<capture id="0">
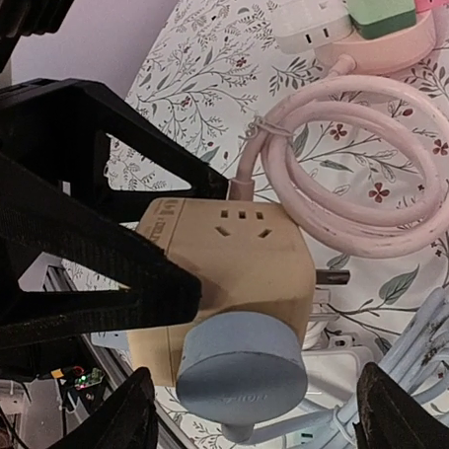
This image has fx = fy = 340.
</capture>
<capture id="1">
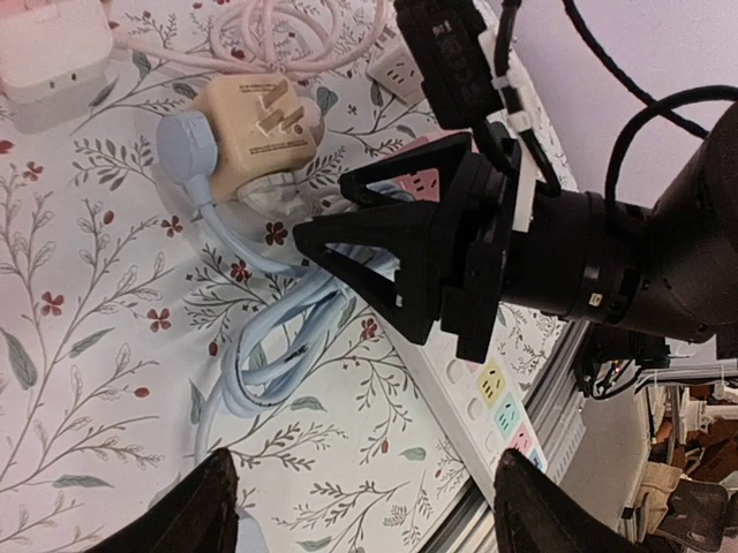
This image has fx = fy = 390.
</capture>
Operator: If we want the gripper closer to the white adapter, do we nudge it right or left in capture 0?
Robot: right
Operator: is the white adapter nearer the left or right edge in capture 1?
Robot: left
